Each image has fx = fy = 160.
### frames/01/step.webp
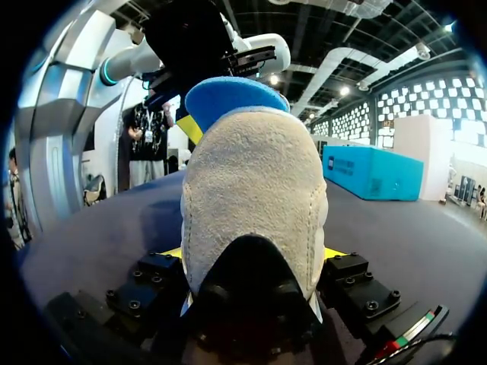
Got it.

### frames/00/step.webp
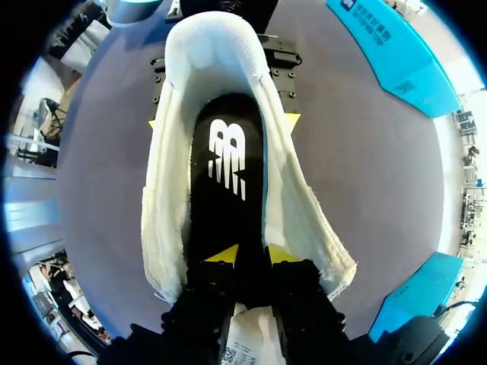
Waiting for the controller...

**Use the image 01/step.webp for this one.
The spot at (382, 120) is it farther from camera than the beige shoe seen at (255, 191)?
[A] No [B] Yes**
B

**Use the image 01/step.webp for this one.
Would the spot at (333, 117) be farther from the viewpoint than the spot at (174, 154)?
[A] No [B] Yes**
B

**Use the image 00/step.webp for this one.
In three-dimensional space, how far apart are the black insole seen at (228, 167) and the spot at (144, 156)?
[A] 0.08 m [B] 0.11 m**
B

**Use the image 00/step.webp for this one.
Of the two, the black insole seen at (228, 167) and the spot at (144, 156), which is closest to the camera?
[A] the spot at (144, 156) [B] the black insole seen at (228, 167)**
B

